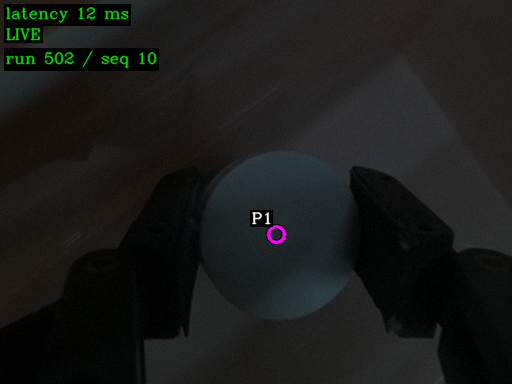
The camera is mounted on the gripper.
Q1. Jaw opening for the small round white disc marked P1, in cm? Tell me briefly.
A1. Close to 3.4 centimetres.

